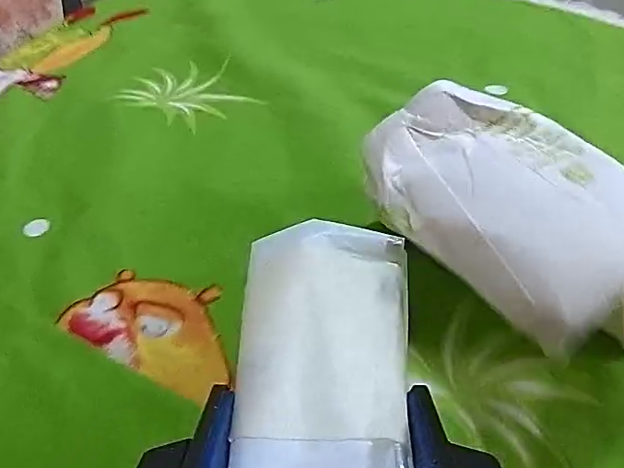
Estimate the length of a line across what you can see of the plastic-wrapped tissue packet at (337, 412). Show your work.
Real size ≈ 3.3 cm
Endpoints: (234, 417), (406, 410)
Size in the image = √((406 - 234)² + (417 - 410)²) = 172 px
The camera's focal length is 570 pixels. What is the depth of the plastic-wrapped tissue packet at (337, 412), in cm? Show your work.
Distance = focal length · real size / size in the image = 570 · 3.3 / 172 = 10.9 cm
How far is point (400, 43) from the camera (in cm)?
27.5
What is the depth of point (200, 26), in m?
0.309
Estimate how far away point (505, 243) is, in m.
0.120
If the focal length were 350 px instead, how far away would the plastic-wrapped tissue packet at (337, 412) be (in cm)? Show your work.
Distance = focal length · real size / size in the image = 350 · 3.3 / 172 = 6.7 cm
